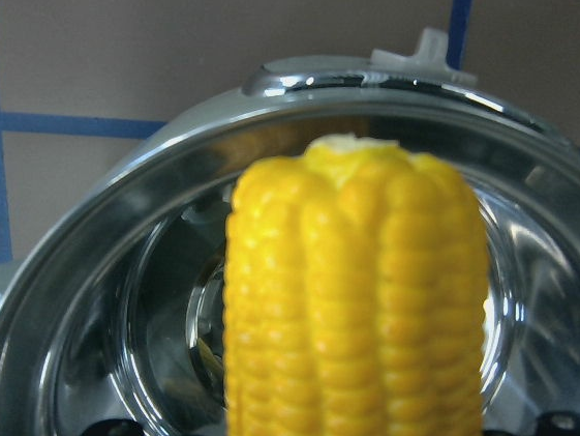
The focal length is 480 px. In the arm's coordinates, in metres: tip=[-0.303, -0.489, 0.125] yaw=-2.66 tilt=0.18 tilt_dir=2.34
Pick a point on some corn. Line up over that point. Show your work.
Corn: pixel (355, 291)
Spot straight below the gripper: (300, 261)
Offset right in the picture ~ -0.002 m
Offset up in the picture ~ 0.062 m, ignoring height (the point only appears below the landing spot because of the viewpoint)
Picture right, in the arm's axes = (cos(yaw), sin(yaw)) = (cos(-2.66), sin(-2.66)) = (-0.886, -0.463)
Picture up, in the arm's axes = (-sin(yaw), cos(yaw)) = (0.463, -0.886)
Move = offset right * picture right + offset up * picture up = -0.002 * (-0.886, -0.463) + 0.062 * (0.463, -0.886) = (0.030, -0.054) m
New position = tip + move = (-0.303, -0.489) + (0.030, -0.054) = (-0.273, -0.543) m
Distance to move = sqrt(0.030**2 + (-0.054)**2) = 0.062 m
Lined up already (within 0.02 m)? 0.062 >= 0.02, so no
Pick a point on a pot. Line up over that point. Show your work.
Pot: pixel (107, 325)
Spot straight below the gripper: (300, 261)
Offset right in the picture ~ -0.085 m
Offset up in the picture ~ 0.005 m, ignoring height (the point only appears below the landing spot because of the viewpoint)
Picture right, in the arm's axes = (cos(yaw), sin(yaw)) = (cos(-2.66), sin(-2.66)) = (-0.886, -0.463)
Picture up, in the arm's axes = (-sin(yaw), cos(yaw)) = (0.463, -0.886)
Move = offset right * picture right + offset up * picture up = -0.085 * (-0.886, -0.463) + 0.005 * (0.463, -0.886) = (0.078, 0.035) m
New position = tip + move = (-0.303, -0.489) + (0.078, 0.035) = (-0.225, -0.454) m
Distance to move = sqrt(0.078**2 + 0.035**2) = 0.085 m
Lined up already (within 0.02 m)? 0.085 >= 0.02, so no
